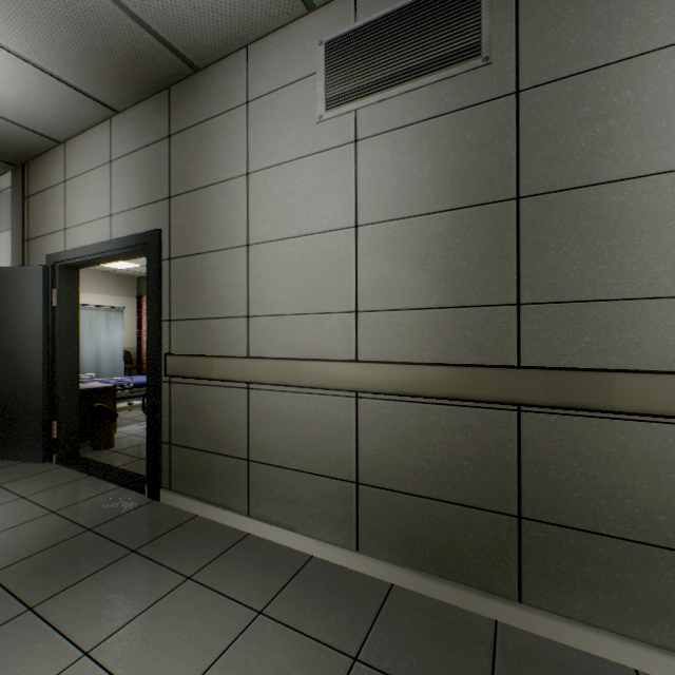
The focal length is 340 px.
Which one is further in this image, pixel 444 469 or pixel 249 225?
pixel 249 225

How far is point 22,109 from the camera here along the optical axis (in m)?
2.92

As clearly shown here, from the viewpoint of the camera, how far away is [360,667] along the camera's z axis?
4.42 feet

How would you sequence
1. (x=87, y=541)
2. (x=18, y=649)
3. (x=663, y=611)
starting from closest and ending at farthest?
(x=663, y=611)
(x=18, y=649)
(x=87, y=541)

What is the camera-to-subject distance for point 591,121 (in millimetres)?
1424

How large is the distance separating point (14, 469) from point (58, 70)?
3.59 metres

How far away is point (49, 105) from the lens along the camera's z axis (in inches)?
113

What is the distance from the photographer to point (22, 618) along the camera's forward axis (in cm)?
158

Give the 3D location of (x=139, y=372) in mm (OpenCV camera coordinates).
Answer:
(-6281, 1122, 10719)

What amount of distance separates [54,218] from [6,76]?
1324mm

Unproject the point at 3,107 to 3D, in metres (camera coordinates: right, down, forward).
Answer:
(-2.86, -1.98, 2.89)

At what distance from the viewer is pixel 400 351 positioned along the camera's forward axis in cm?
181

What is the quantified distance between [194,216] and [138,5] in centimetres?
120

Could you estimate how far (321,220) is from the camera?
6.68 ft

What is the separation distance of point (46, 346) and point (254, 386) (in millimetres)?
2728

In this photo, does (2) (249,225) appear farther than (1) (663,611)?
Yes

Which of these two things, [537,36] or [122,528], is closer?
[537,36]

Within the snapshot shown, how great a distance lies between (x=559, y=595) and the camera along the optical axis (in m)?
1.48

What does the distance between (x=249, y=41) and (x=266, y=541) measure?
3.29 meters

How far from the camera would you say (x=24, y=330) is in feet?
11.5

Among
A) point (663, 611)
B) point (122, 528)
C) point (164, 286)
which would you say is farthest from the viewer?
point (164, 286)

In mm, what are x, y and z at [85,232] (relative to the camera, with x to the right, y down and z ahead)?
(-2432, -1015, 3264)

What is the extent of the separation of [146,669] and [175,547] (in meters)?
0.81
